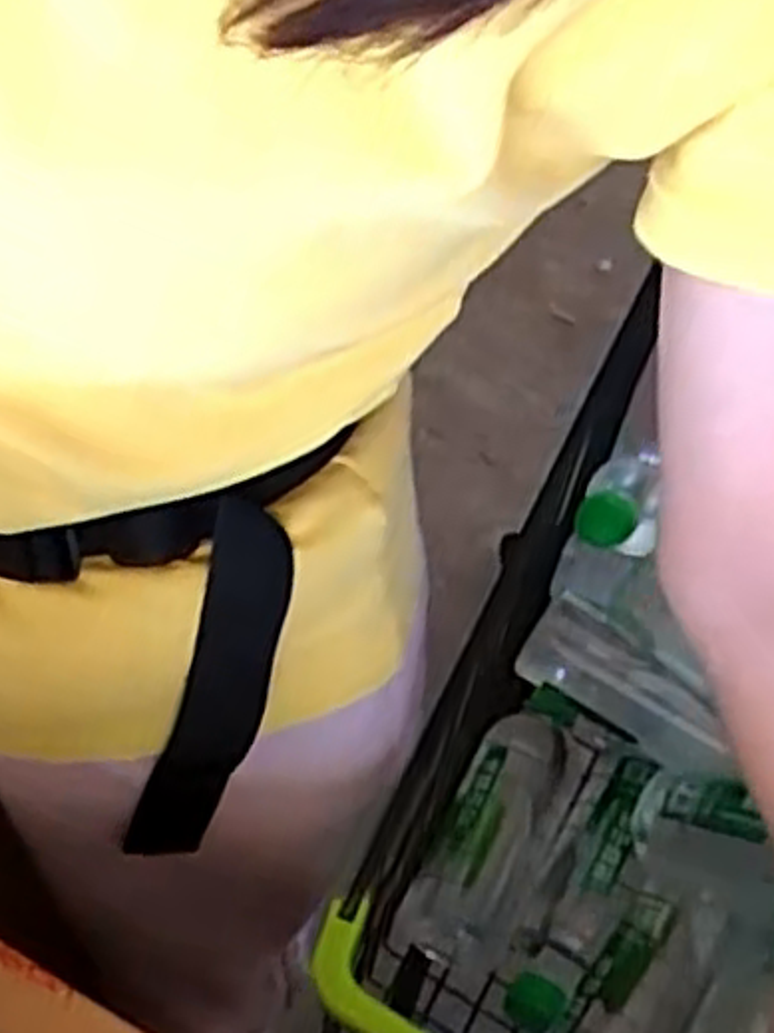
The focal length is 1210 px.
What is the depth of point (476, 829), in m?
0.711
